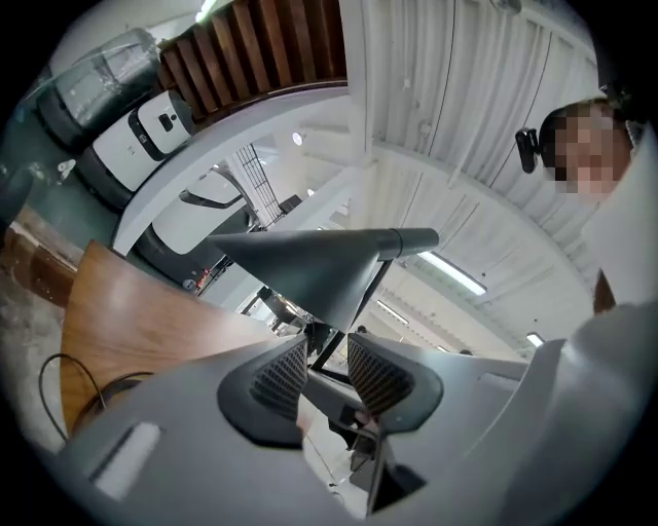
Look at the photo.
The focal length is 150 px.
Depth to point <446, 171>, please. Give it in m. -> ~1.185 m
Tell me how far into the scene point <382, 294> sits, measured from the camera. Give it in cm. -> ~458.1 cm
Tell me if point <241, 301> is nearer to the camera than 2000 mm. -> yes
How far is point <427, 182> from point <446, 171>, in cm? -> ~39.0 cm
